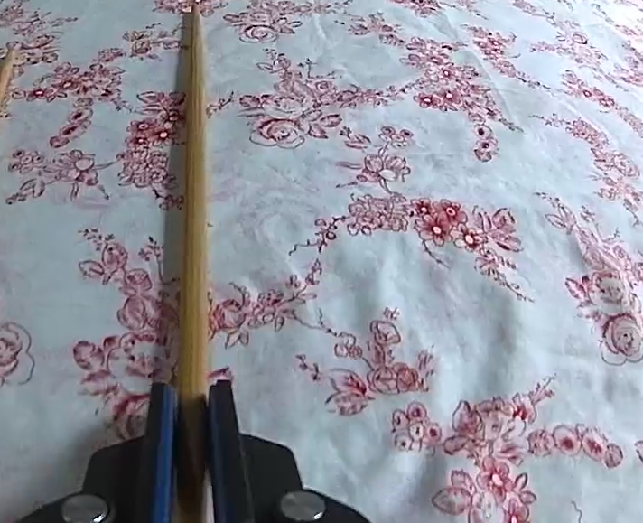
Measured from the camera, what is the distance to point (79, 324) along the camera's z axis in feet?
0.44

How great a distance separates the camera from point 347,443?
0.421 feet

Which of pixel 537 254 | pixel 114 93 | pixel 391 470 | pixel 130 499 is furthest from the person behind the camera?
pixel 114 93

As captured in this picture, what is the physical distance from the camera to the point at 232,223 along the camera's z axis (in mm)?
166

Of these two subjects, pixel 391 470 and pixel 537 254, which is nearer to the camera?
pixel 391 470

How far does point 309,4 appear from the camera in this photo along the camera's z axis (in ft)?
0.91

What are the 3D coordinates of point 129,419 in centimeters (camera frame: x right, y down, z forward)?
(-4.4, 3.8, 12.2)

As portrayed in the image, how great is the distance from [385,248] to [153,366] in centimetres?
7.8

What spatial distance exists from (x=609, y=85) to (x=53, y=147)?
11.51 inches

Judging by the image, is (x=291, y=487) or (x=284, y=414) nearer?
(x=291, y=487)

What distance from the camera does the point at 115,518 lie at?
73mm

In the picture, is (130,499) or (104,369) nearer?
(130,499)

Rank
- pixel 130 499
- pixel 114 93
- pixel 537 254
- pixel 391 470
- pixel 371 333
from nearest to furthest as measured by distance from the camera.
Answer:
pixel 130 499 → pixel 391 470 → pixel 371 333 → pixel 537 254 → pixel 114 93

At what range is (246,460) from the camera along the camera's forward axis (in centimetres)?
9.3

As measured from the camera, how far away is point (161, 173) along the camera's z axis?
0.18 metres

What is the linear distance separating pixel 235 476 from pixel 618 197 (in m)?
0.20

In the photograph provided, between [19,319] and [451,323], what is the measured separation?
0.393 ft

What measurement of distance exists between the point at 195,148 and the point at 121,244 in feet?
0.16

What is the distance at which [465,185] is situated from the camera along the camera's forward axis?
0.649 ft

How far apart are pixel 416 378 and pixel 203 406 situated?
0.06 m

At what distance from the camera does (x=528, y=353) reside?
0.15 meters

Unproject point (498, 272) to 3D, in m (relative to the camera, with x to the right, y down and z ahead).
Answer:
(0.057, 0.003, 0.171)

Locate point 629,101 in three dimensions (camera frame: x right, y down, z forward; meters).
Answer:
(0.182, -0.088, 0.275)
